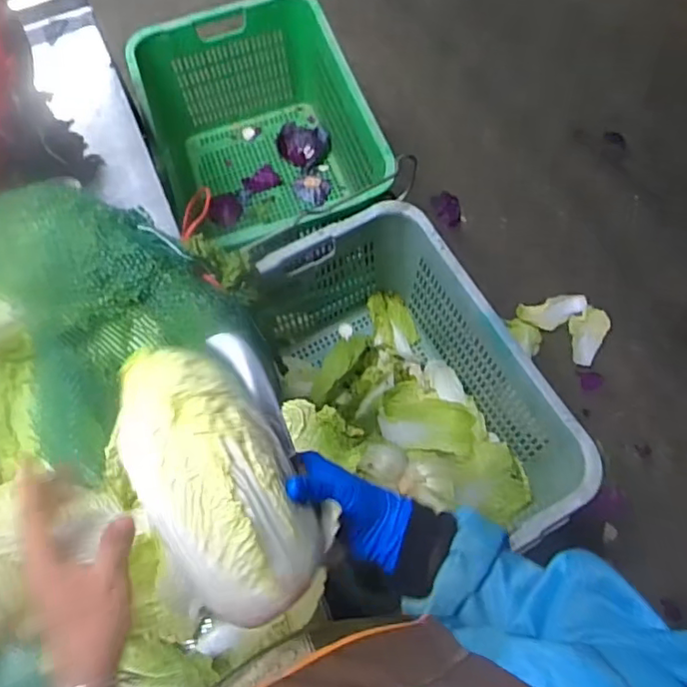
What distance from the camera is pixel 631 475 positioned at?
1.41m

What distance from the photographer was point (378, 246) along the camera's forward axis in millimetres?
1328

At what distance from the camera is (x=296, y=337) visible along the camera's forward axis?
1.25m

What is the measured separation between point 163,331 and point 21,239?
16.8 cm

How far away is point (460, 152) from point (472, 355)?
93.8 centimetres

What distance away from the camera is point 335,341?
1282mm

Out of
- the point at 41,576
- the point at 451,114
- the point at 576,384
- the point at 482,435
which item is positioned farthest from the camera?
the point at 451,114

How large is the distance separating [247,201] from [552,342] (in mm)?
883

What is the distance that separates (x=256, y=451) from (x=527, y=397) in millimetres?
669

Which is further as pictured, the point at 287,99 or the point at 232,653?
the point at 287,99

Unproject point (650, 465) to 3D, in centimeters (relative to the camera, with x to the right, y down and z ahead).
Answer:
(71.9, 28.6, 137.6)

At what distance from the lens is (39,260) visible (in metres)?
0.59

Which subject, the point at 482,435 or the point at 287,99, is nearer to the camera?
the point at 482,435

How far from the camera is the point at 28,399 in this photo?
614 millimetres

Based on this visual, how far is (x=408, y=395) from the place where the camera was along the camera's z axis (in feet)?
3.86

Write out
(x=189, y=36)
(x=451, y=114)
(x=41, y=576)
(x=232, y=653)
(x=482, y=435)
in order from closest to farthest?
(x=41, y=576) → (x=232, y=653) → (x=482, y=435) → (x=189, y=36) → (x=451, y=114)

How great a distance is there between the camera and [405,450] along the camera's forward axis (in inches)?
42.83

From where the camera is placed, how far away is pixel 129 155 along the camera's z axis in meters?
0.91

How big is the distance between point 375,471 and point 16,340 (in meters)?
0.62

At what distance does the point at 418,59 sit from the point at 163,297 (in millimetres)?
1983

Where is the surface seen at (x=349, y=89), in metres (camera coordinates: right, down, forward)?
(0.014, -0.536, 1.240)

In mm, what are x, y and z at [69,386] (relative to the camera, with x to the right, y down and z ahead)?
(-282, 45, 605)
